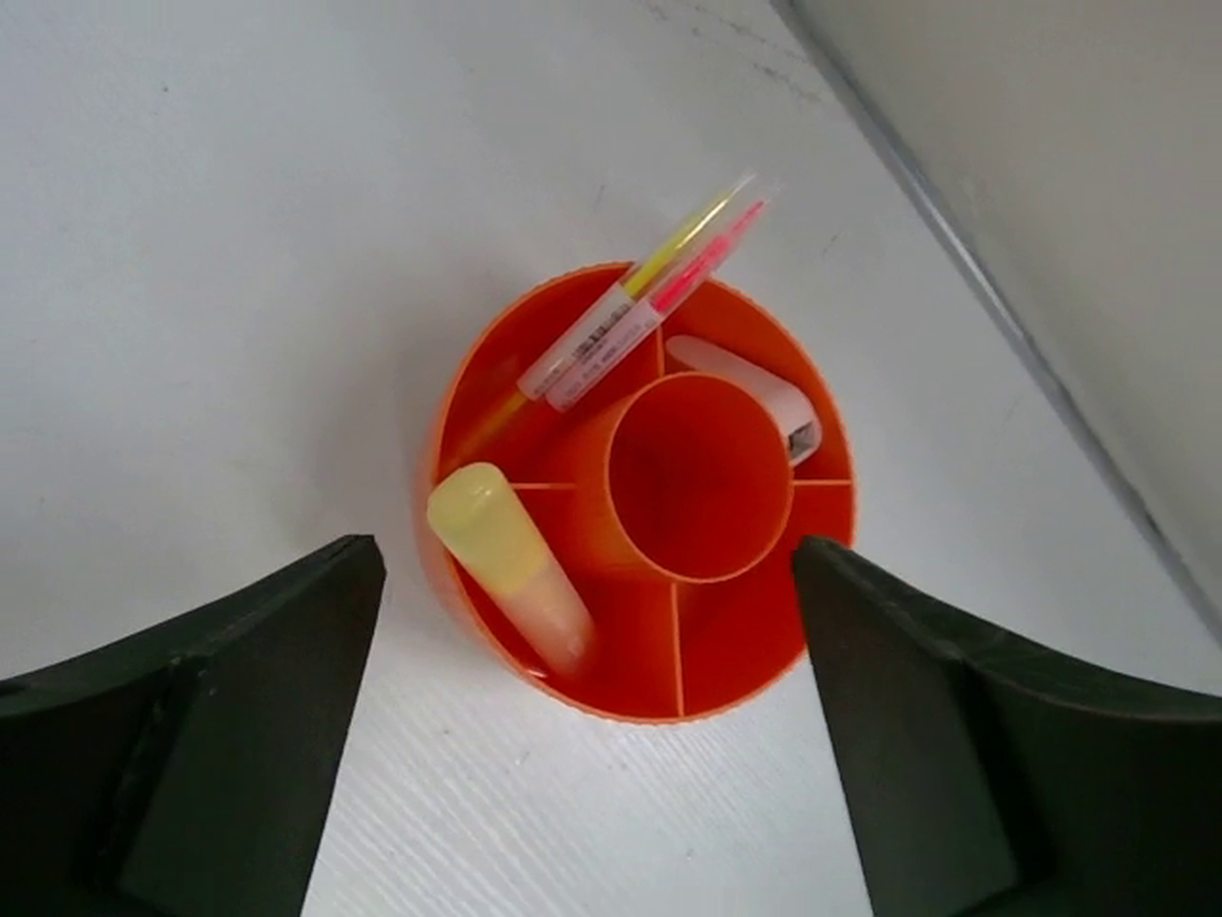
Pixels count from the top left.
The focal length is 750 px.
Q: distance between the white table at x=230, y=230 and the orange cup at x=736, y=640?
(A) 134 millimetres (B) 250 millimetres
B
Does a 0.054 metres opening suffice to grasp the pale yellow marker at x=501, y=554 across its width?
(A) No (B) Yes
B
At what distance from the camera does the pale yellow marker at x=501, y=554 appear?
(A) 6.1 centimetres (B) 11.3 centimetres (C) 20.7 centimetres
C
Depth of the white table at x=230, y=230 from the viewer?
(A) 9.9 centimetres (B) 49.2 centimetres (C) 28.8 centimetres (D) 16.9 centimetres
C
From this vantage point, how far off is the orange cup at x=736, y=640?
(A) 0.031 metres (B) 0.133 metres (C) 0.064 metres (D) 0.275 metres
D
